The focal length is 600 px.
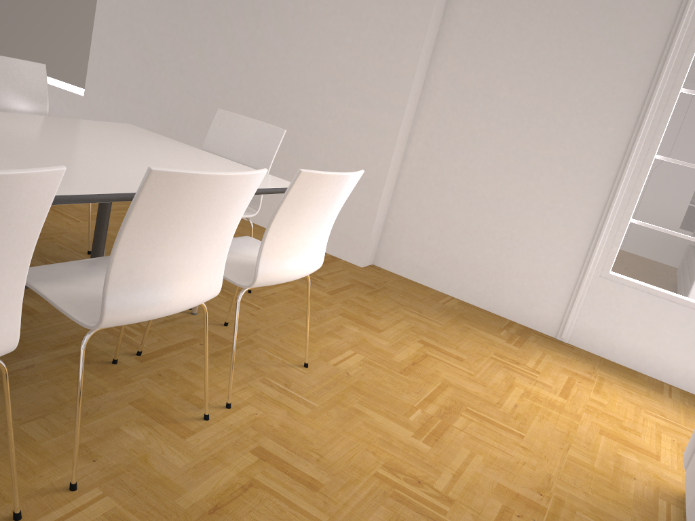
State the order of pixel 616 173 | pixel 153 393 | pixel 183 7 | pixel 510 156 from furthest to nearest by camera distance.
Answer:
1. pixel 183 7
2. pixel 510 156
3. pixel 616 173
4. pixel 153 393

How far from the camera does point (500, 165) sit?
407 cm

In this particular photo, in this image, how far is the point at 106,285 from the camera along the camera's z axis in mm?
1551

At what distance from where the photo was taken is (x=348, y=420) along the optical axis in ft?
7.73

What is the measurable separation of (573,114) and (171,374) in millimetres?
2904

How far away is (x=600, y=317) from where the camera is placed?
3.87 metres

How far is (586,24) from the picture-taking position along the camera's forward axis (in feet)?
12.2

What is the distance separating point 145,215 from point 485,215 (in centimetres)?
302

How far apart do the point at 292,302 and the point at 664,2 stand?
9.13 feet

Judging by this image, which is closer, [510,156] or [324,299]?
[324,299]

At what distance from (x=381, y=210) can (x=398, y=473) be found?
253 centimetres

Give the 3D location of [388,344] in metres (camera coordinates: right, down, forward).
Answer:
(0.22, 0.51, 3.18)

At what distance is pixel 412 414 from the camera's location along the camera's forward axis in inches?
100

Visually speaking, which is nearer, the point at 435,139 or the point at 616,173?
the point at 616,173

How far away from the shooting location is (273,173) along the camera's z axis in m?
4.73

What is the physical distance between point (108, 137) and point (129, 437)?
1.50 metres

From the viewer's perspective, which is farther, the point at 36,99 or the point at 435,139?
the point at 435,139

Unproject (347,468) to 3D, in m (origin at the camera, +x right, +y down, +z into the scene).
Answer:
(0.00, 0.76, 2.06)

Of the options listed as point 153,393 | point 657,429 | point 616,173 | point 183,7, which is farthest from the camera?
point 183,7

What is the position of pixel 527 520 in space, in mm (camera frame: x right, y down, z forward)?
(608, 925, 2039)

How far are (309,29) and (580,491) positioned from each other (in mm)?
3526

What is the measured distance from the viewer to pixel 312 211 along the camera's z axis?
2.22 m

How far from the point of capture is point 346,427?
231 centimetres
